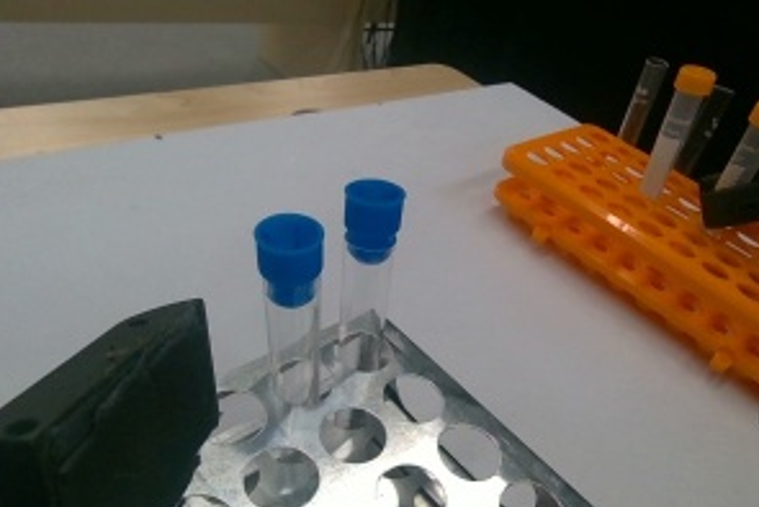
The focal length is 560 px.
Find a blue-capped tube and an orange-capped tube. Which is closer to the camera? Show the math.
Blue-capped tube: at (286, 232), depth ≈ 13.5 cm
Orange-capped tube: at (695, 81), depth ≈ 32.4 cm
Depths: 13.5 < 32.4
Closer: blue-capped tube
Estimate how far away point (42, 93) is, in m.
1.589
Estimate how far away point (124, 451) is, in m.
0.066
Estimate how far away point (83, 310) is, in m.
0.257
